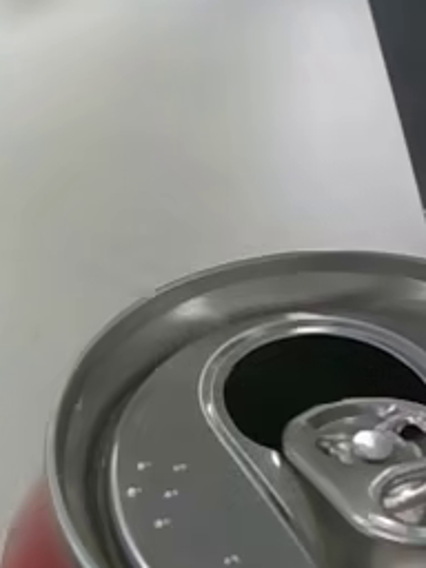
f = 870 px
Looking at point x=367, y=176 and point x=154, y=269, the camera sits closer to point x=154, y=269.
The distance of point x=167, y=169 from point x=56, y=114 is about 9 centimeters.
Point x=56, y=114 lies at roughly 45 centimeters from the camera.
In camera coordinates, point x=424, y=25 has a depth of 305 centimeters.
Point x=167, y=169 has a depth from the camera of 40 centimeters.
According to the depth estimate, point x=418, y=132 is 231 centimeters from the camera.
